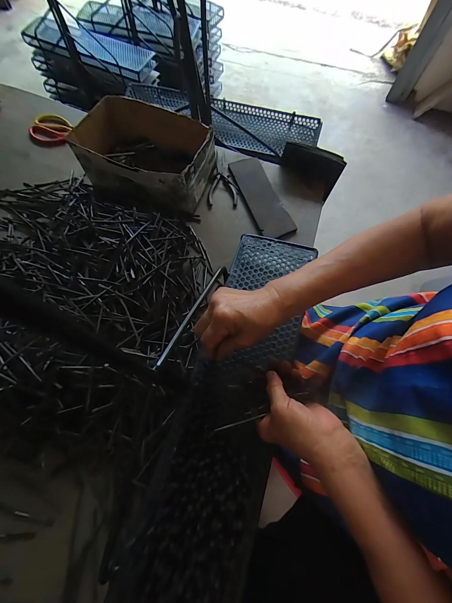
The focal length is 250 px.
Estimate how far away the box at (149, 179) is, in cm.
59.8
